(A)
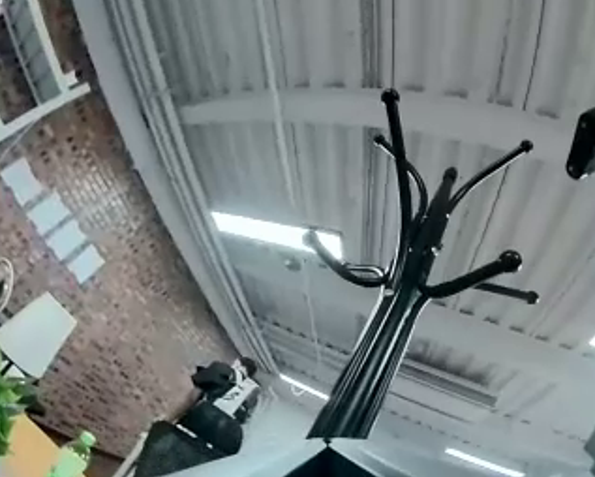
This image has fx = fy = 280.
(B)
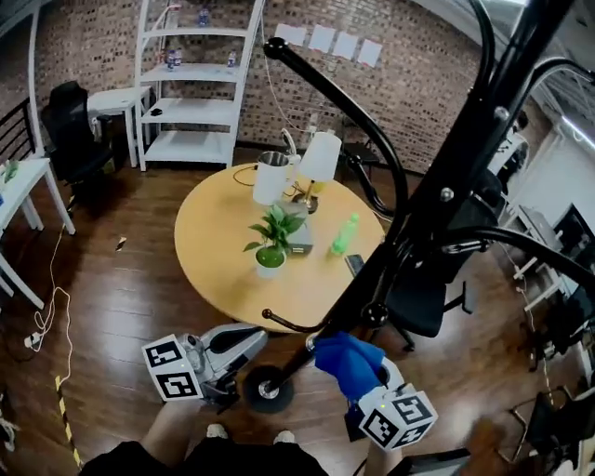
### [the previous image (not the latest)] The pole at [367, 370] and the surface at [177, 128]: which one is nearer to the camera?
the pole at [367, 370]

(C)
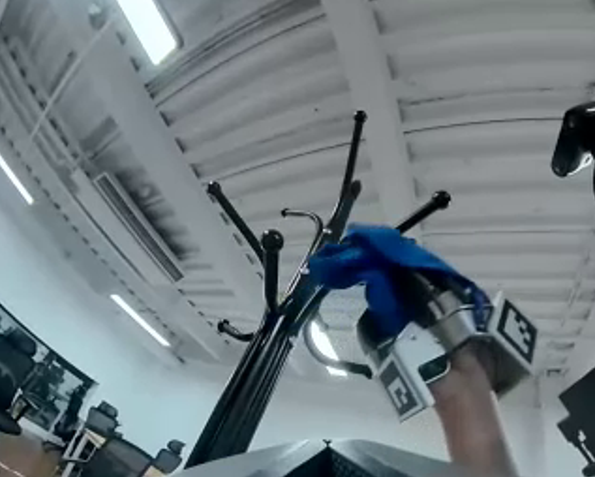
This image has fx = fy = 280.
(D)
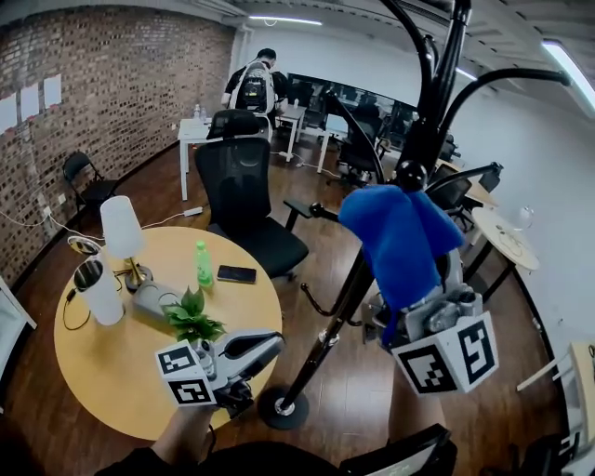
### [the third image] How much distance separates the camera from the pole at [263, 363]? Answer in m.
0.28 m

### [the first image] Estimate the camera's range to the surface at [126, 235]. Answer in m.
2.64 m

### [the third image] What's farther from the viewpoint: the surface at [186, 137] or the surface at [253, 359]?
the surface at [186, 137]

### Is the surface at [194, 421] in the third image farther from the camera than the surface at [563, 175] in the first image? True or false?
true

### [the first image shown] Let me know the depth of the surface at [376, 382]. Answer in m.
0.23 m

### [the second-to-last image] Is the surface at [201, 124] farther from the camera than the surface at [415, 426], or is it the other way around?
the surface at [415, 426]

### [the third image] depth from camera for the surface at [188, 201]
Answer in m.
2.47 m

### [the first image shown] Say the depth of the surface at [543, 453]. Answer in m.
2.22 m

